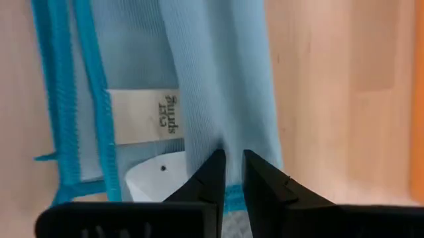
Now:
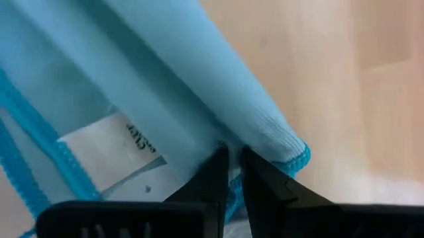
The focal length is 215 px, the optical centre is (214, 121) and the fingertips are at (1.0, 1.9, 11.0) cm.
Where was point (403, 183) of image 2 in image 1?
[372, 189]
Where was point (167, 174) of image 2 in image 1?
[181, 162]
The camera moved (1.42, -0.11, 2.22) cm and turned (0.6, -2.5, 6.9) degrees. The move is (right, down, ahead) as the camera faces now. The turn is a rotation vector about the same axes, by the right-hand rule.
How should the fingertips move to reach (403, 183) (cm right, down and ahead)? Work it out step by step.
Same point in image 1: (372, 189)
Lens distortion: small
With the camera's turn undone = (372, 189) rotated by (-0.6, 2.5, -6.9) degrees = (395, 173)
Disparity in y = 173 - 183 = -10 px
Pixels from centre = 173 - 121 = 52 px
Depth = (focal length * move down - pixels from centre * move ahead) / disparity = (215 * (-0.11) - 52 * 2.22) / (-10) = (-23.65 - 115.44) / (-10) = -139.09 / (-10) = 13.9 cm
Right of the camera ≈ 12.4 cm
Down from the camera ≈ 4.1 cm
Offset = (right, down, depth) - fingertips = (12.4, 4.1, 13.9) - (1.0, 1.9, 11.0) = (11.4, 2.2, 2.9) cm
If I closed now, would that point be between the fingertips? no
